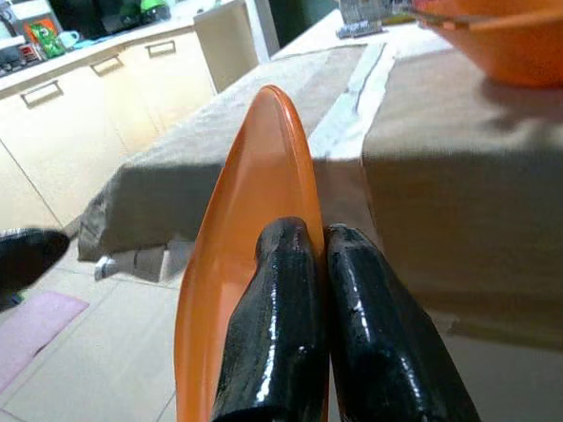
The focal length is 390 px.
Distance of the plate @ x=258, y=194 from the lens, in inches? 7.2 inches
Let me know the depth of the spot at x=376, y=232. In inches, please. 11.5 inches
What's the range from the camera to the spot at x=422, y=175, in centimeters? 24.4 centimeters
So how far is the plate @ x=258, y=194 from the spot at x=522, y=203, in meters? 0.161 meters
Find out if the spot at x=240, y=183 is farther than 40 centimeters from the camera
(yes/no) no
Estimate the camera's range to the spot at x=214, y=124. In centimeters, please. 39.7 centimeters
